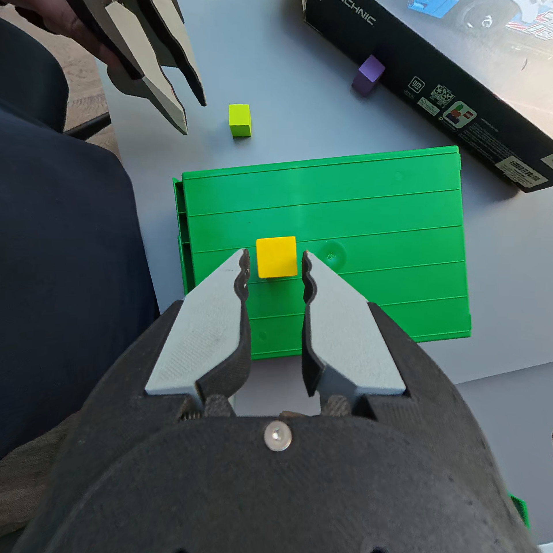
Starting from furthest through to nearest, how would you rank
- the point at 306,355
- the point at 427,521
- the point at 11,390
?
the point at 11,390 → the point at 306,355 → the point at 427,521

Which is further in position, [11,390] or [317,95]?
[317,95]

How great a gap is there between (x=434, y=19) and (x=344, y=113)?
4.50 inches

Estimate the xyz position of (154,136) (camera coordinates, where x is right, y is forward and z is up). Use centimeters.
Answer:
(-16.4, 31.3, 18.9)

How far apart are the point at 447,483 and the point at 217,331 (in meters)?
0.067

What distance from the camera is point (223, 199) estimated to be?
21.8 cm

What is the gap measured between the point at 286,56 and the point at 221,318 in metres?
0.386

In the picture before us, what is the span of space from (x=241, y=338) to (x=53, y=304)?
23.5 cm

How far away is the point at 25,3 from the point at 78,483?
1.062 feet

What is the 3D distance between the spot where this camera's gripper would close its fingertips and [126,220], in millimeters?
250

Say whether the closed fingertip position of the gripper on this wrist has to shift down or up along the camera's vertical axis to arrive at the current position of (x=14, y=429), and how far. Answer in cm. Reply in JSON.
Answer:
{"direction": "down", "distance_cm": 14.3}

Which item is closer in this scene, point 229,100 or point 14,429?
point 14,429

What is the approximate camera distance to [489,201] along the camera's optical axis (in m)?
0.325

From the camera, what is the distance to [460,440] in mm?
53

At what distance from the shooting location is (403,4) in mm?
243

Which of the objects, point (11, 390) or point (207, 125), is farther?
point (207, 125)

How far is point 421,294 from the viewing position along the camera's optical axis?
0.224 m

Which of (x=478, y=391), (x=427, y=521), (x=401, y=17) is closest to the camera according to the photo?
(x=427, y=521)

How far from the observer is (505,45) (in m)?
0.246

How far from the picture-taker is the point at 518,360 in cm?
33.5

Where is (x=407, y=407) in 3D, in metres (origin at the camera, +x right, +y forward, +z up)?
(0.033, 0.059, -0.033)

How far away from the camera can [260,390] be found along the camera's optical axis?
1.086 feet

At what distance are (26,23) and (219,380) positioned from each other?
1.836 m

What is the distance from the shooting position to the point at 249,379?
33.0 cm

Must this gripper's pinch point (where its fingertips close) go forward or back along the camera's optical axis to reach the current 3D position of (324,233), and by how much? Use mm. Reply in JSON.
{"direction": "forward", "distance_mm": 67}

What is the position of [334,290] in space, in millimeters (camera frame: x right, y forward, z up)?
(25, 101, -6)

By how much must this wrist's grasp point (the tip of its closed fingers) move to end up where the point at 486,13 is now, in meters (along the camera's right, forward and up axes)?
(0.222, 0.092, 0.264)
